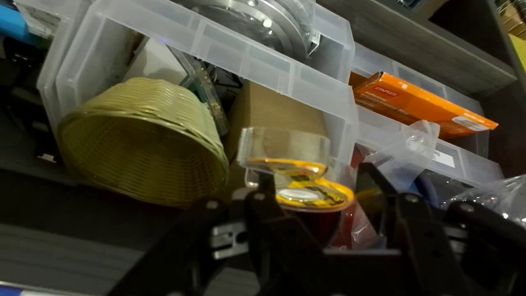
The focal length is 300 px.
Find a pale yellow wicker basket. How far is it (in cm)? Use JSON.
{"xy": [144, 140], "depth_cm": 38.8}
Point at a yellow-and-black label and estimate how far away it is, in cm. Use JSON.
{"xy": [312, 195], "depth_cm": 16.4}
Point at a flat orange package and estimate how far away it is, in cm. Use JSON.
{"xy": [419, 104], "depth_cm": 44.8}
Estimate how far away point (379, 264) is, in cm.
9.0
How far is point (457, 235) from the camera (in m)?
0.114
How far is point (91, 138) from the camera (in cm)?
33.2
